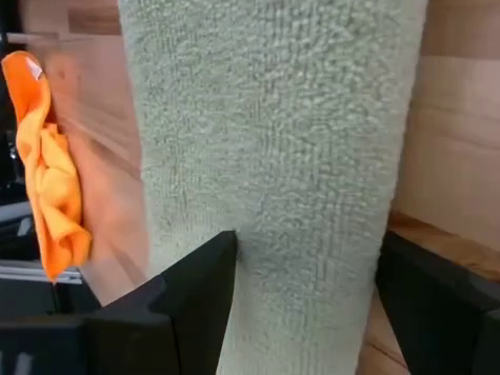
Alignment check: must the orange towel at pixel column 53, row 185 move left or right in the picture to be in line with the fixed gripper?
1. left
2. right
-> 2
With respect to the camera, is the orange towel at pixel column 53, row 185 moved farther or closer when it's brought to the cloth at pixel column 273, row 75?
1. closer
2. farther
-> 1
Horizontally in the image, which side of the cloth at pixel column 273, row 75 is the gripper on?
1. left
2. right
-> 2
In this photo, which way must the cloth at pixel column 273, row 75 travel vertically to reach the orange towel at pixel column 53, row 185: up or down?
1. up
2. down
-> 2
